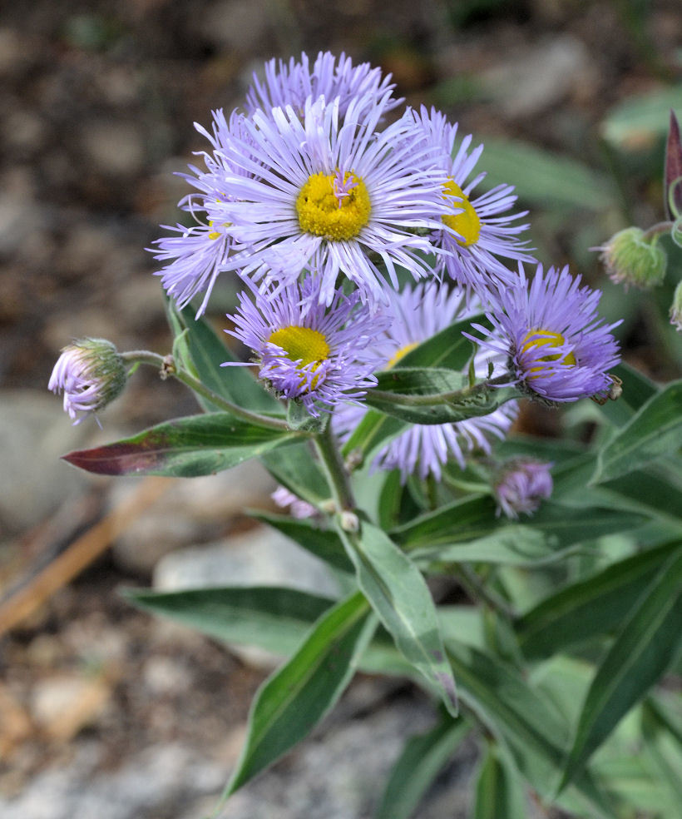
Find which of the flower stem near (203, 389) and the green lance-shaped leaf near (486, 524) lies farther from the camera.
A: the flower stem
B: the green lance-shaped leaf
B
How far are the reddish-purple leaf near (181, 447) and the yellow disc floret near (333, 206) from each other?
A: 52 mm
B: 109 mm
A
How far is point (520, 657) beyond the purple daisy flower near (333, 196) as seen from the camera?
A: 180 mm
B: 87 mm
B
